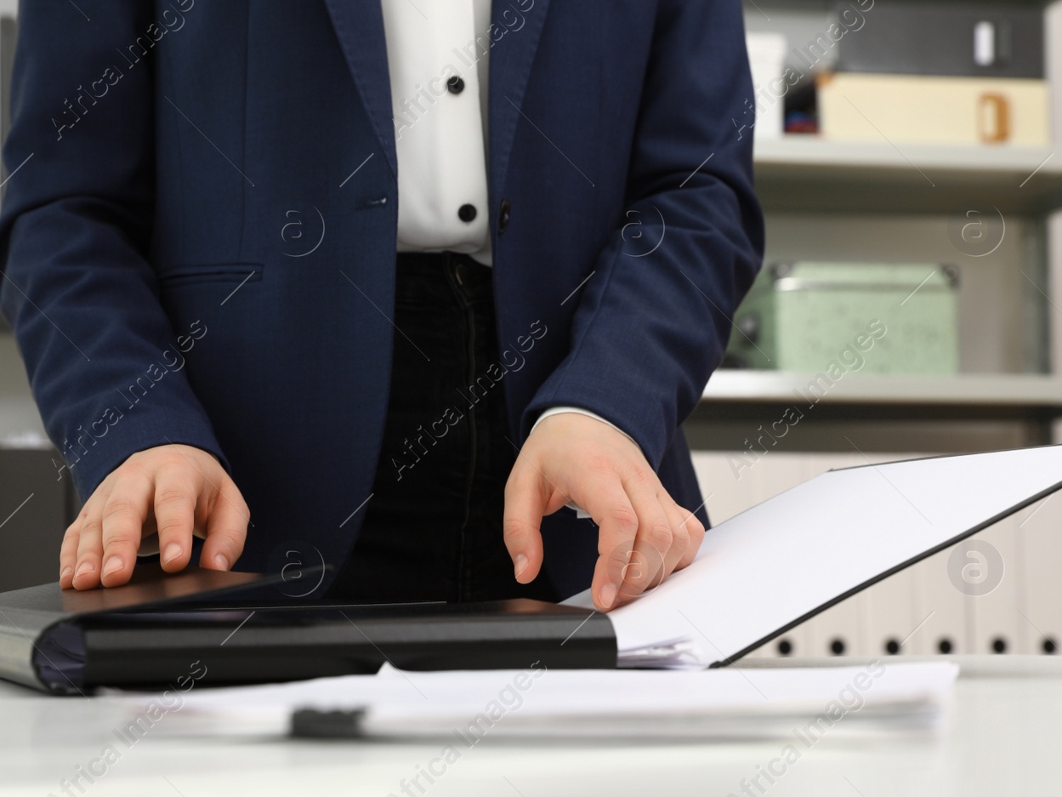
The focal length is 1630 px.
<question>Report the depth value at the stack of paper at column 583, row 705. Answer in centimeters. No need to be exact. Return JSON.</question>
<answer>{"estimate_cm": 68}</answer>
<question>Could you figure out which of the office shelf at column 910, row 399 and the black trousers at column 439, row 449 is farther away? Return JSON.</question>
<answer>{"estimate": "office shelf"}</answer>
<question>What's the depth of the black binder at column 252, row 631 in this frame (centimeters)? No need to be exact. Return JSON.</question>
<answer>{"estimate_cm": 74}</answer>
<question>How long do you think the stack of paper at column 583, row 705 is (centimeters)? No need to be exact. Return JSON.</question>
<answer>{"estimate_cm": 34}</answer>
